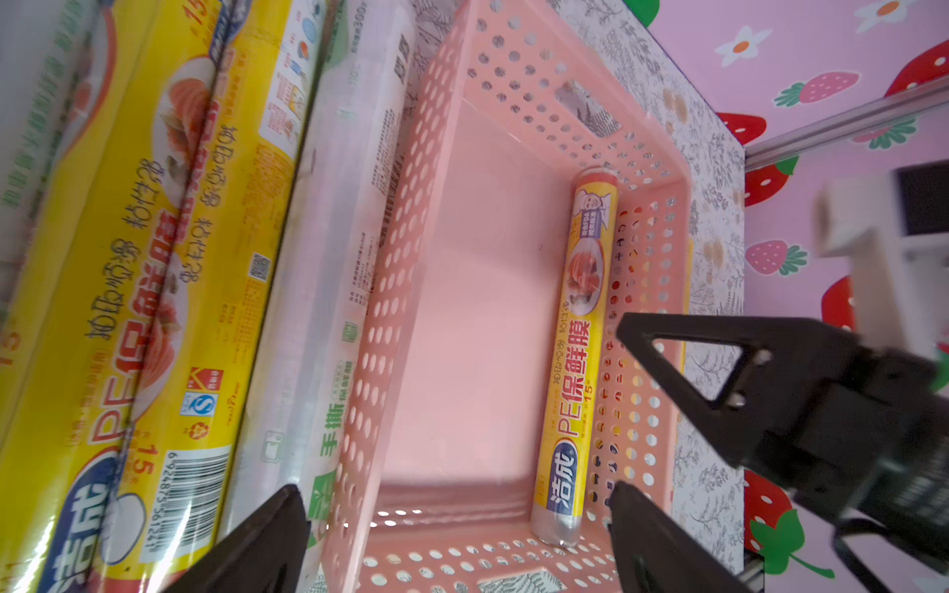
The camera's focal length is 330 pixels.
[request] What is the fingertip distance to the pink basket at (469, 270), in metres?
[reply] 0.181 m
